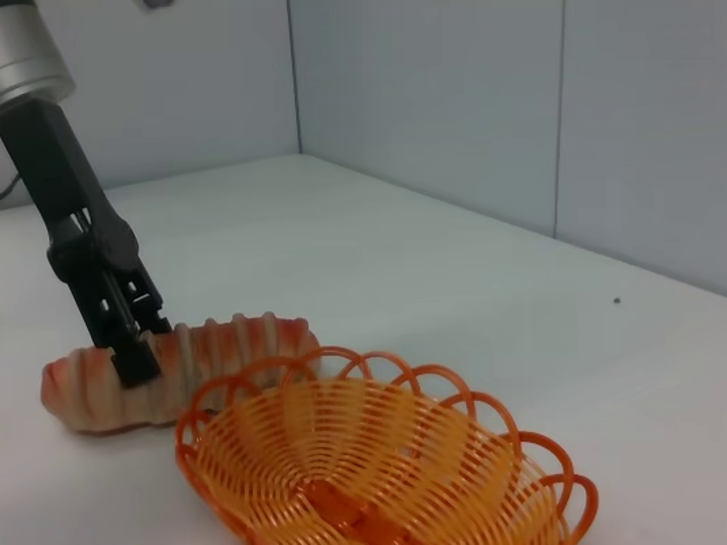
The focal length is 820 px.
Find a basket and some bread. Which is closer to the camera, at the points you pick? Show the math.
Basket: at (276, 464), depth ≈ 36.6 cm
Bread: at (235, 340), depth ≈ 43.4 cm
Comparison: 36.6 < 43.4
Answer: basket
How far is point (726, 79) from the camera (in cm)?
50.9
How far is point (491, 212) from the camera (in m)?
0.73
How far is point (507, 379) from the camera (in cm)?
45.7
